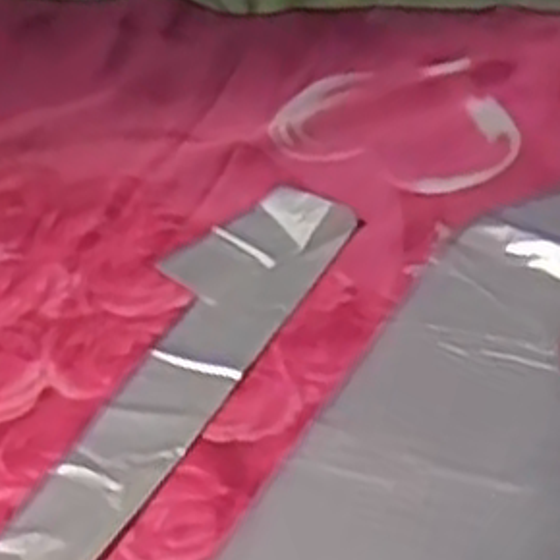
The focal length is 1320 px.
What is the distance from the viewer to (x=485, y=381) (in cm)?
49.2

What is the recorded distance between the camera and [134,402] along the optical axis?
0.511 meters

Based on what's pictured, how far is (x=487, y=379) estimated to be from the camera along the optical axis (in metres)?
0.492

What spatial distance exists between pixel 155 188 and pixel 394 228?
125 millimetres

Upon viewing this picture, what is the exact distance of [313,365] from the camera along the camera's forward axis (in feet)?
1.680

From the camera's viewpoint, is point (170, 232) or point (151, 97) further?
point (151, 97)

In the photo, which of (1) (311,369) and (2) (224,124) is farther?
(2) (224,124)

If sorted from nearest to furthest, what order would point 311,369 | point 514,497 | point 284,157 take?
point 514,497, point 311,369, point 284,157

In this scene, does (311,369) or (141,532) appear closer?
(141,532)

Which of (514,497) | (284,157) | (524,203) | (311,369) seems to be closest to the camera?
(514,497)

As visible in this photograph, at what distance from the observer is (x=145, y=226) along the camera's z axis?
23.89 inches

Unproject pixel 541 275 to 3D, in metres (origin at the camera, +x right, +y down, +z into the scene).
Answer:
(0.107, -0.002, 0.530)

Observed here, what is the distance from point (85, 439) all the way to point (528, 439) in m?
0.165

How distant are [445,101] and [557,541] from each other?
280 millimetres

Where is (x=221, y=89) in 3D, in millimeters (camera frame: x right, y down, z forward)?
(-30, -97, 682)

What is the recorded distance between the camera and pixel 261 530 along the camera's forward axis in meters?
0.454

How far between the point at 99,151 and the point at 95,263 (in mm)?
92

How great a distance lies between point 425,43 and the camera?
677 mm

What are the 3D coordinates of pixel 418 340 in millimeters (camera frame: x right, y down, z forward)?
(54, 24, 515)

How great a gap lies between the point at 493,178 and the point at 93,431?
216 millimetres

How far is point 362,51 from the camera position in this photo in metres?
0.680

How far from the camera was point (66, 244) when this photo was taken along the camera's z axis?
603 mm

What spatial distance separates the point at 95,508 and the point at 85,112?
0.891 ft
